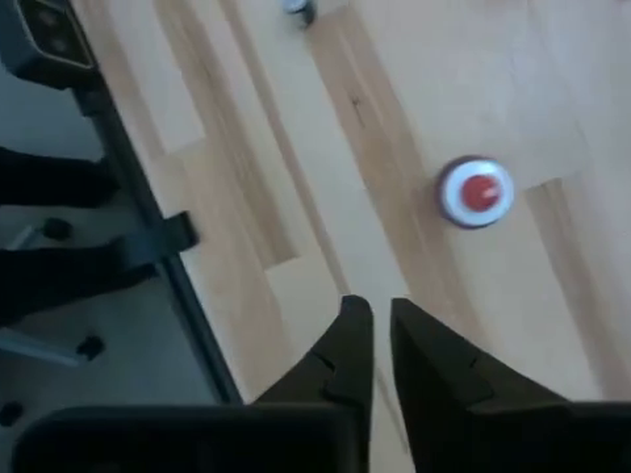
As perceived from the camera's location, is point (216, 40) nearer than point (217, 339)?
Yes

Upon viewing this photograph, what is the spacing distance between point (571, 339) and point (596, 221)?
7.7cm

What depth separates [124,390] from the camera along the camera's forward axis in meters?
1.275

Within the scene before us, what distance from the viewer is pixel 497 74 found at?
0.837 ft

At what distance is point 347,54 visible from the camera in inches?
10.72

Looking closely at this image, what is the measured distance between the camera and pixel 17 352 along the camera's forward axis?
4.389 feet

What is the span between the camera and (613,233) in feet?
0.822

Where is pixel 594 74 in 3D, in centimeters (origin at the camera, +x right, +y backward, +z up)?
(16.6, -24.4, 9.7)

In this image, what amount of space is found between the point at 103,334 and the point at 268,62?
121.5 centimetres

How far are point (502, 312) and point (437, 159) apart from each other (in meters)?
0.107

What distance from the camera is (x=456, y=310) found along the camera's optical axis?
0.904 feet

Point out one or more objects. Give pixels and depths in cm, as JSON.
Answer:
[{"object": "red cap", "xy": [477, 191], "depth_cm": 17.1}]

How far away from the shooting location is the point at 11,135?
128.0 cm

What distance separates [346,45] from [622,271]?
0.733 ft

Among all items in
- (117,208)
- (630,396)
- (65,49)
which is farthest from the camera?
(117,208)

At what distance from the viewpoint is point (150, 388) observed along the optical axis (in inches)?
49.47

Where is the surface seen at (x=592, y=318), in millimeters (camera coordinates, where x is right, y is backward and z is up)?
(175, -258, -52)
